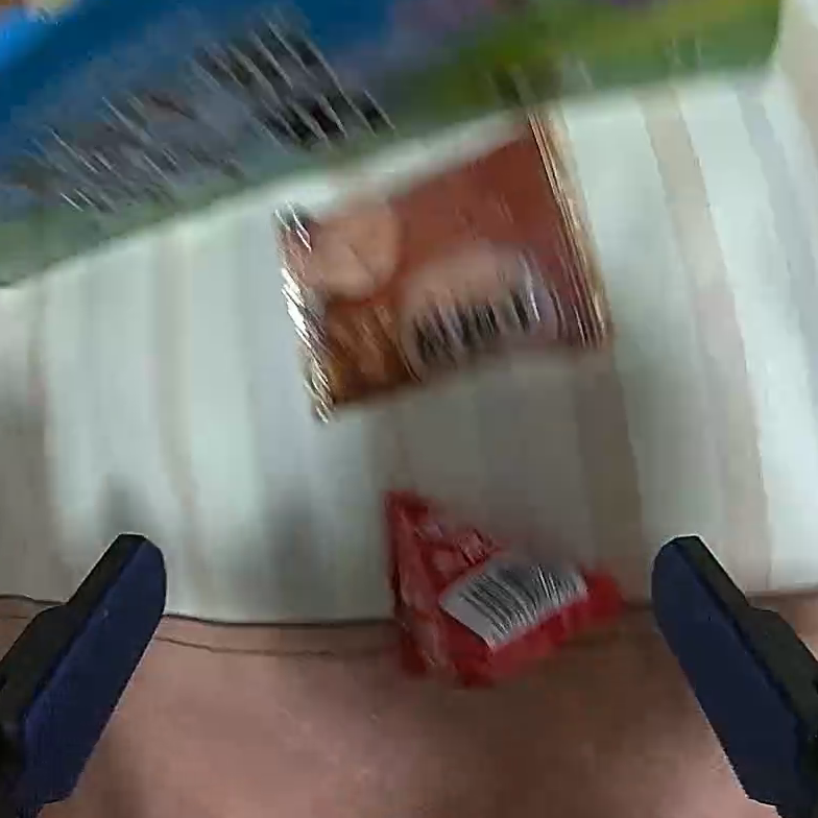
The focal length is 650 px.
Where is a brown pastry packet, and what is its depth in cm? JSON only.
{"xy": [449, 273], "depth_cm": 17.5}
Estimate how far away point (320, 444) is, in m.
0.188
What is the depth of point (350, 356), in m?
0.185
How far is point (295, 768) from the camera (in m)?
0.186
